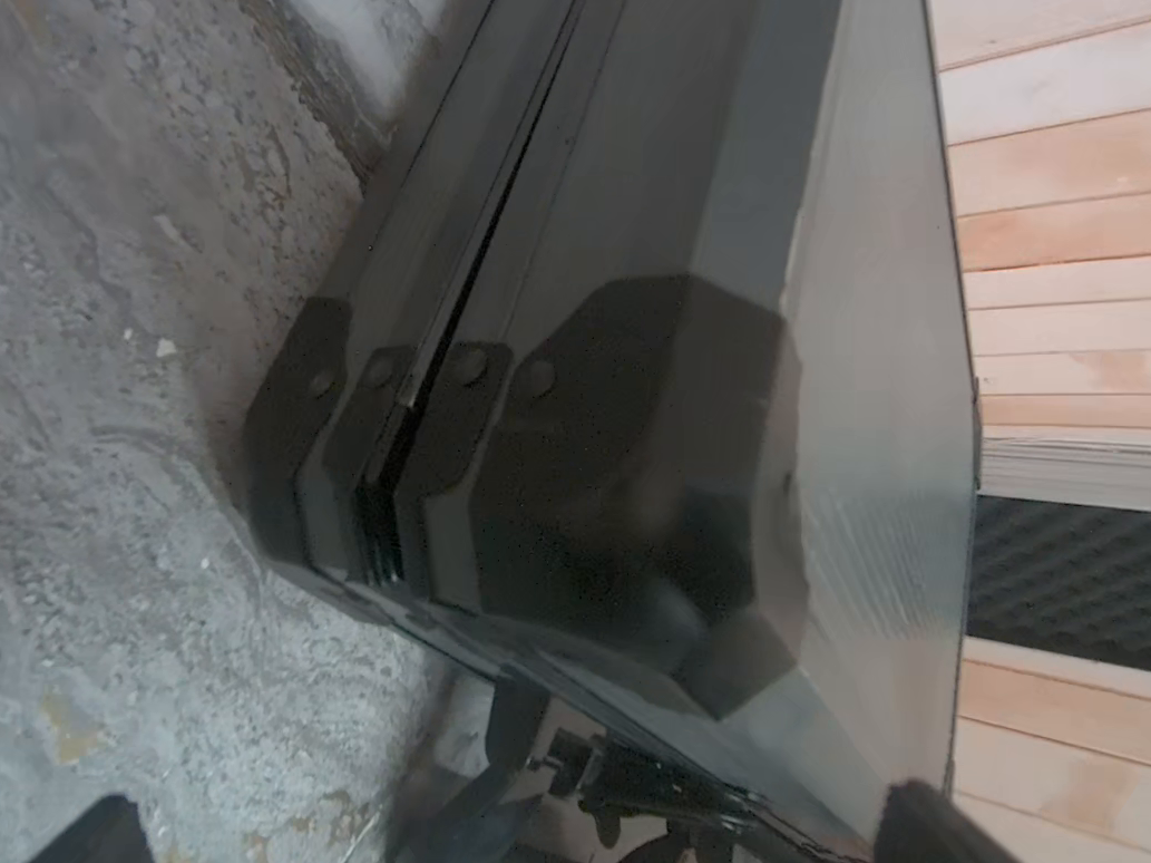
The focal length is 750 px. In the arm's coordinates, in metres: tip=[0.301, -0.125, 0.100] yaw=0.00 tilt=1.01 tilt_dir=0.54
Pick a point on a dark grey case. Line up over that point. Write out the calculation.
Dark grey case: pixel (679, 176)
Spot straight below the gripper: (158, 671)
Gap right in the picture ≈ 0.037 m
Gap up in the picture ≈ 0.083 m
Picture right, in the arm's axes = (cos(yaw), sin(yaw)) = (cos(0.00), sin(0.00)) = (1.000, 0.000)
Picture up, in the arm's axes = (-sin(yaw), cos(yaw)) = (0.000, 1.000)
Move = gap right × picture right + gap up × picture up = 0.037 × (1.000, 0.000) + 0.083 × (0.000, 1.000) = (0.037, 0.083) m
Goal = tip + move = (0.301, -0.125) + (0.037, 0.083) = (0.338, -0.042) m
Length of the move = √(0.037² + 0.083²) = 0.091 m
Lined up before moving (within 0.02 m)? 0.091 ≥ 0.02, so no
